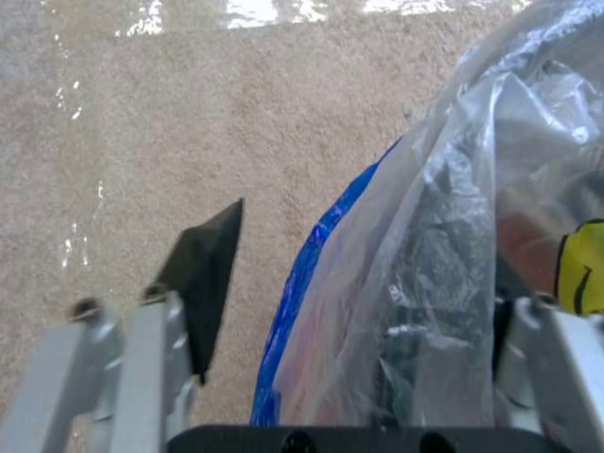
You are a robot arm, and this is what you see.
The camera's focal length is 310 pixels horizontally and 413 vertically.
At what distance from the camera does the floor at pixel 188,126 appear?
Roughly 296 mm.
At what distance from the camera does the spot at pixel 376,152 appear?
Roughly 331 mm.
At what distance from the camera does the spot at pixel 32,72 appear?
Roughly 274 mm.
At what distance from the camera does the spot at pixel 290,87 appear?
Roughly 317 mm.
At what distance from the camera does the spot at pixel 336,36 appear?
Roughly 331 mm.
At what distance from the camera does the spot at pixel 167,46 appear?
Roughly 298 mm.
